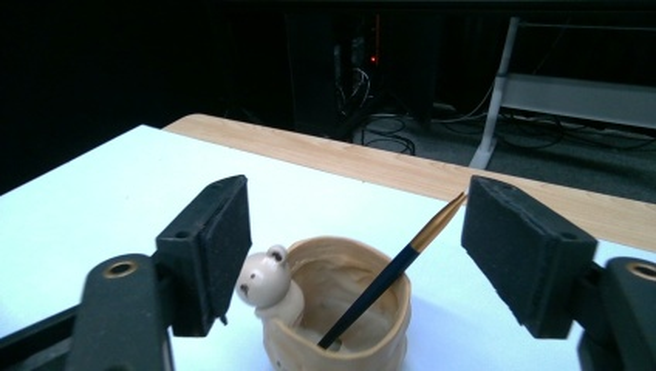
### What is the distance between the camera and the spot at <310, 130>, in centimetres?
Its depth is about 152.8 centimetres.

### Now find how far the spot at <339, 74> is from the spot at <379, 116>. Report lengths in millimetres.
Best guess: 407 millimetres.

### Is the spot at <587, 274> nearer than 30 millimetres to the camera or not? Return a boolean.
false

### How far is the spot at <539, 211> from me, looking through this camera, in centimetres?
7.9 centimetres from the camera.

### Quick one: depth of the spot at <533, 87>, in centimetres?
That's 137.3 centimetres.

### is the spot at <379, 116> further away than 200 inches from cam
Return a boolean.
false

